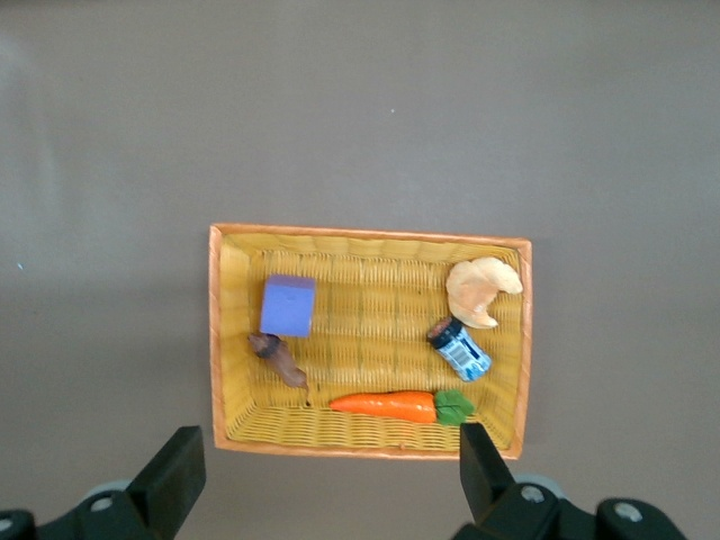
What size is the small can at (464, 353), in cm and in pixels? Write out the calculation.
Real size ≈ 8.4 cm
Edge pixels: (438, 324), (482, 374)
Apparent size = sqrt((482 - 438)^2 + (374 - 324)^2) = 67 px
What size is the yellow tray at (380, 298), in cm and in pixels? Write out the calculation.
Real size ≈ 39.6 cm
Edge pixels: (211, 337), (530, 347)
Apparent size = sqrt((530 - 211)^2 + (347 - 337)^2) = 319 px
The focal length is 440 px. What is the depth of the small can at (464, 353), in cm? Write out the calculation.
Distance = focal length * real size / apparent size = 440 * 8.4 / 67 = 55.2 cm
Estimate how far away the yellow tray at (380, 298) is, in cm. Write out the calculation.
Distance = focal length * real size / apparent size = 440 * 39.6 / 319 = 54.6 cm
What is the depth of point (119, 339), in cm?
59.4
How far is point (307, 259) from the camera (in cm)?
58.4
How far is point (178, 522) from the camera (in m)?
0.128
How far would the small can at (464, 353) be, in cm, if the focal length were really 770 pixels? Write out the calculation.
Distance = focal length * real size / apparent size = 770 * 8.4 / 67 = 96.5 cm
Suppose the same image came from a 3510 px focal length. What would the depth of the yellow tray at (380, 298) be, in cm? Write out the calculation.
Distance = focal length * real size / apparent size = 3510 * 39.6 / 319 = 435.7 cm
